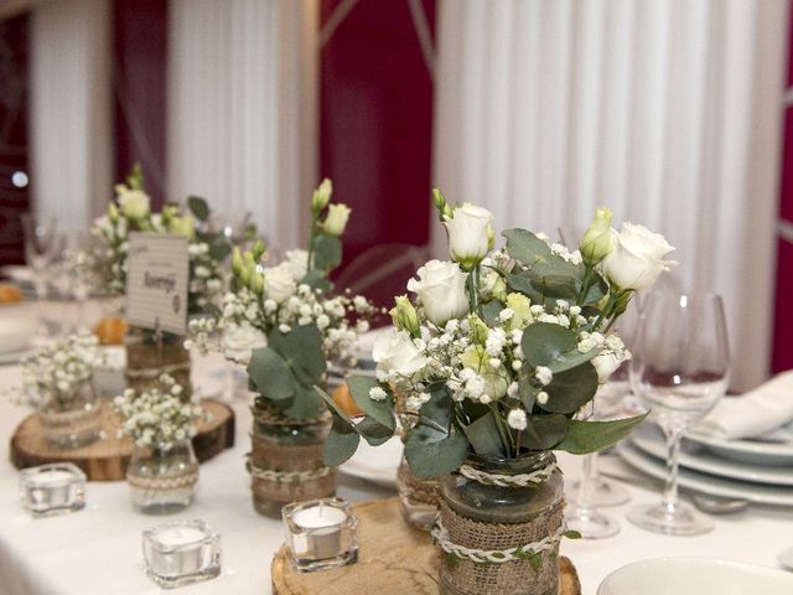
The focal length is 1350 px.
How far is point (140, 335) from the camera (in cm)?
143.9
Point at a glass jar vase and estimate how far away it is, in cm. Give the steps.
Location: (288, 461)
Edges: (279, 517), (291, 419)
Apparent size = √((291 − 279)² + (517 − 419)²) = 99 px
Real size ≈ 8.4 cm
Depth = focal length × real size / apparent size = 1350 × 8.4 / 99 = 114.5 cm
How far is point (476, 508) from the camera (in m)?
0.912
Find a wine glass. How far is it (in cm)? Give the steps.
Location: (678, 388)
Edges: (670, 534), (685, 296)
Apparent size = √((685 − 670)² + (534 − 296)²) = 238 px
Real size ≈ 20.2 cm
Depth = focal length × real size / apparent size = 1350 × 20.2 / 238 = 114.6 cm
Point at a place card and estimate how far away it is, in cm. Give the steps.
Location: (157, 282)
Edges: (155, 233), (161, 330)
Apparent size = √((161 − 155)² + (330 − 233)²) = 97 px
Real size ≈ 9.9 cm
Depth = focal length × real size / apparent size = 1350 × 9.9 / 97 = 137.8 cm
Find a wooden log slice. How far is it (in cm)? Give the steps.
Location: (114, 446)
Edges: (13, 454), (233, 431)
Apparent size = √((233 − 13)² + (454 − 431)²) = 221 px
Real size ≈ 21.3 cm
Depth = focal length × real size / apparent size = 1350 × 21.3 / 221 = 130.1 cm
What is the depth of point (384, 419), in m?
0.900
